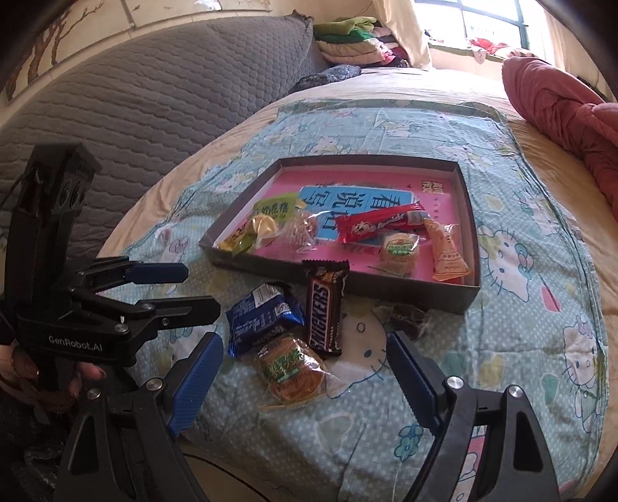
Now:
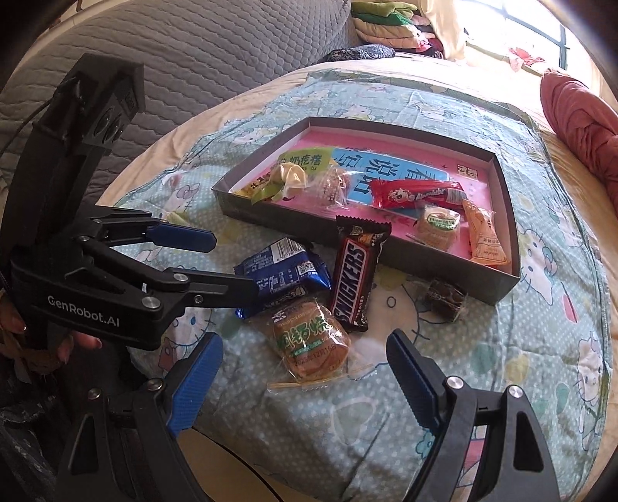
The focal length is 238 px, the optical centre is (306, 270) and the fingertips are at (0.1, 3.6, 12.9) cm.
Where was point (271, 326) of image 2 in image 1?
[258, 360]
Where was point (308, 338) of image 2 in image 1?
[288, 367]
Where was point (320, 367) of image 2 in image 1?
[300, 390]
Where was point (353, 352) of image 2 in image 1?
[329, 375]
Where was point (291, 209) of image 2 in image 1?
[265, 258]
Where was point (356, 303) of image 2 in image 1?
[327, 333]
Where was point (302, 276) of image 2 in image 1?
[278, 317]
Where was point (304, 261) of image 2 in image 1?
[279, 303]
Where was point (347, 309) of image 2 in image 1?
[320, 339]
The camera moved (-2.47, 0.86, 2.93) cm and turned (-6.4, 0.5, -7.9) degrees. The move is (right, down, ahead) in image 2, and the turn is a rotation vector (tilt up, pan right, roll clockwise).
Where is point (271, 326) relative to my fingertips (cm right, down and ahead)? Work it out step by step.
Match in image 1: (258, 360)
Lens distortion: too large to triangulate
Depth ≈ 15.1 cm
Right of the camera = (x − centre x) × depth ÷ focal length = (271 − 306) × 15.1 ÷ 238 = -2.2 cm
Down from the camera = (y − centre y) × depth ÷ focal length = (326 − 270) × 15.1 ÷ 238 = 3.6 cm
From the fingertips = (right, down, depth) − fingertips = (-2.2, 3.6, 15.1) − (0.1, 3.6, 12.9) = (-2.3, 0.0, 2.2) cm
Would closing now pinch that exact spot? no
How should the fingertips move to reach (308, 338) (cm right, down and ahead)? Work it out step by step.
Match in image 1: (288, 367)
Lens distortion: too large to triangulate
Depth ≈ 14.0 cm
Right of the camera = (x − centre x) × depth ÷ focal length = (308 − 306) × 14.0 ÷ 238 = 0.1 cm
Down from the camera = (y − centre y) × depth ÷ focal length = (338 − 270) × 14.0 ÷ 238 = 4.0 cm
From the fingertips = (right, down, depth) − fingertips = (0.1, 4.0, 14.0) − (0.1, 3.6, 12.9) = (0.0, 0.4, 1.1) cm
Would closing now pinch that exact spot? maybe
